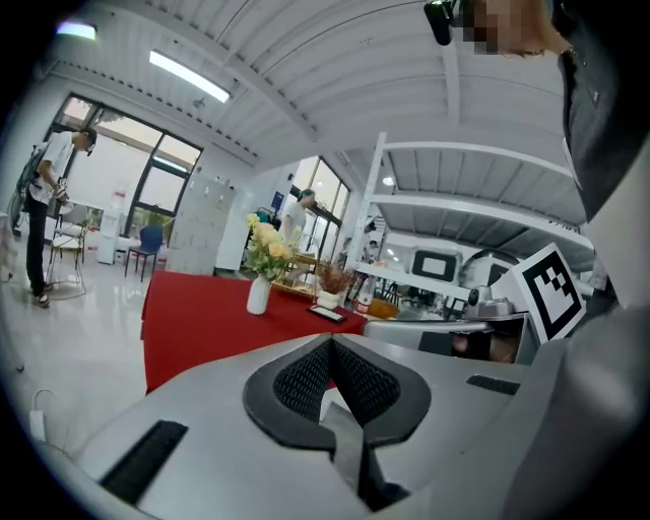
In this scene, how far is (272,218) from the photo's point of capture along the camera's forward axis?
354.1 cm

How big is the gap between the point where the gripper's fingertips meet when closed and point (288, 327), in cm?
36.5

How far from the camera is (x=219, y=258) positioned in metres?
2.58

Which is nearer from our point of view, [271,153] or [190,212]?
[190,212]

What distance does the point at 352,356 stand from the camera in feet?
0.26

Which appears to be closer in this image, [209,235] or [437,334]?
[437,334]

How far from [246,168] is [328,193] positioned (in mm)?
3435

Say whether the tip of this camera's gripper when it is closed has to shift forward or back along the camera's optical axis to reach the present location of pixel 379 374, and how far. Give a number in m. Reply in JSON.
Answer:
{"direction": "back", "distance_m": 0.050}

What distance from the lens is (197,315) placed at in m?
0.30

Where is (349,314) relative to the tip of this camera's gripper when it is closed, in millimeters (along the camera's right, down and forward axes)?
(99, 219, 610)

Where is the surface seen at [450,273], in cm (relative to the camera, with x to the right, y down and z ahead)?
(63.8, 7.8, 67.4)

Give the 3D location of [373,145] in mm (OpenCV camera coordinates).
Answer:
(597, -1495, 1713)

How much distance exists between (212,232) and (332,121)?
2.72m

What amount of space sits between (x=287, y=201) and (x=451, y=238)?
424.5 centimetres

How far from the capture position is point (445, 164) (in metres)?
0.81

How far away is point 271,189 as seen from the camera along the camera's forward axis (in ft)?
11.77

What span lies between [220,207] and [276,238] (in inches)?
114.19

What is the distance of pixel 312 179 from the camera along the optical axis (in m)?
4.87

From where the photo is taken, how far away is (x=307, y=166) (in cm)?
454.6

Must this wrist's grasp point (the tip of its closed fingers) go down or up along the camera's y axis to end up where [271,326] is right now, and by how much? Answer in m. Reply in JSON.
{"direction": "down", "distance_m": 0.137}

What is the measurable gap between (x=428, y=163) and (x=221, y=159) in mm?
3587

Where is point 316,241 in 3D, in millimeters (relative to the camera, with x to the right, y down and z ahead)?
(-424, -647, 5581)

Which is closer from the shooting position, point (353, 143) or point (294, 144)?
point (353, 143)

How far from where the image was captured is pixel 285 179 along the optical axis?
151.32 inches

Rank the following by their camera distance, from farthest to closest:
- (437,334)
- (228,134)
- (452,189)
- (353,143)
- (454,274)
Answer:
(228,134), (353,143), (452,189), (454,274), (437,334)

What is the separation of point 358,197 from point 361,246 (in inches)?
259.74

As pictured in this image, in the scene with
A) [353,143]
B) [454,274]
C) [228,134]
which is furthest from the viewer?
[228,134]
